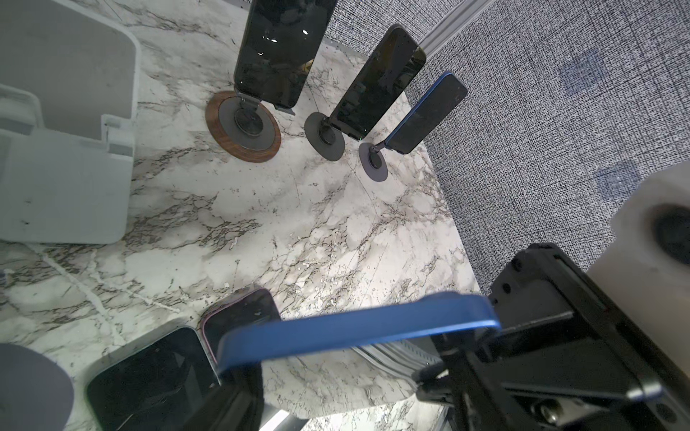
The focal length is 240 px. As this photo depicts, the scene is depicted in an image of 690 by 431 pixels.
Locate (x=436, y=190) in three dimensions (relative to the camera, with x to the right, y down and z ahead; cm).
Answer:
(22.8, -8.2, 67.5)

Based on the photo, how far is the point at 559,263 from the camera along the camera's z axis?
0.13 metres

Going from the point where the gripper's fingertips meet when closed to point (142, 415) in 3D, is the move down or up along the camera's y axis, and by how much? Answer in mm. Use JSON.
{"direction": "down", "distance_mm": 86}

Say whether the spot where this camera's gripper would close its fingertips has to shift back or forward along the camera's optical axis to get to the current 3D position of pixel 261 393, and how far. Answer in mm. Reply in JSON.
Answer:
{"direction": "back", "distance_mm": 18}

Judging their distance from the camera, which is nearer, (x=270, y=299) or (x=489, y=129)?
(x=270, y=299)

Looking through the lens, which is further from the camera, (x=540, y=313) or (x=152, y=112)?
(x=152, y=112)

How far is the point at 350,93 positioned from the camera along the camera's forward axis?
1.094 ft

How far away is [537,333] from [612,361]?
26mm

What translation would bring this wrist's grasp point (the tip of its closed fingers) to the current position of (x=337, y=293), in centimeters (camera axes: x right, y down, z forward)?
(-2.4, 4.6, 25.1)

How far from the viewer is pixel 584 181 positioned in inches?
21.88

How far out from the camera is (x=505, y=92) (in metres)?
0.62

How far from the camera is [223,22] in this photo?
34.4 centimetres

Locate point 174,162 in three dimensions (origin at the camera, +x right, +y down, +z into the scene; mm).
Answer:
(-190, -57, 252)

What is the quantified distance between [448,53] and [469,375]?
2.679 ft

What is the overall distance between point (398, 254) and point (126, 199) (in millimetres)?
395

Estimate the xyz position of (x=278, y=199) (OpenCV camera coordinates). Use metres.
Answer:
(-0.103, -0.028, 0.325)

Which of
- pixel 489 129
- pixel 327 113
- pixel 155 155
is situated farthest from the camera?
pixel 489 129

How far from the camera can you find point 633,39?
0.47 m

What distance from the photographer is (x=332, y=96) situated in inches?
18.59

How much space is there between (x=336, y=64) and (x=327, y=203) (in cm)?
31.4

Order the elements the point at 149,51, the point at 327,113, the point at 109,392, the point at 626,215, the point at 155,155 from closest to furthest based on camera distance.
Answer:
1. the point at 626,215
2. the point at 109,392
3. the point at 155,155
4. the point at 149,51
5. the point at 327,113

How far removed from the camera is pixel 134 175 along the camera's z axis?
22.7cm

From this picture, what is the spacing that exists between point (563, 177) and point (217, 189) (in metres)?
0.73

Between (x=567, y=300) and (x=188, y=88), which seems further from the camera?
(x=188, y=88)

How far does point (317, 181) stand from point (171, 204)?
7.60 inches

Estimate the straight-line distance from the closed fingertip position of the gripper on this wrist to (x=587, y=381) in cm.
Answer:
9.3

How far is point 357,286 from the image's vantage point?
14.78 inches
